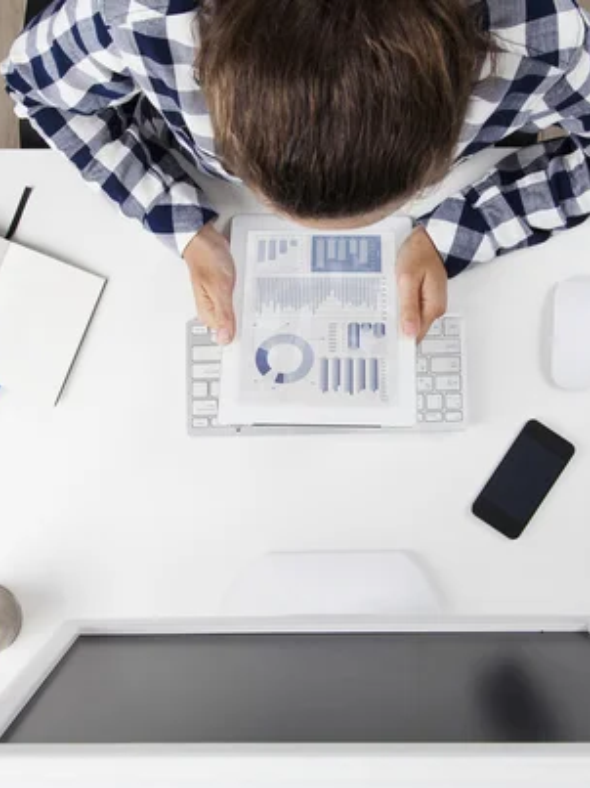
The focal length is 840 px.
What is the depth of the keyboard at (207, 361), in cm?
84.3
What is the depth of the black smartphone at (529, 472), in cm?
84.8
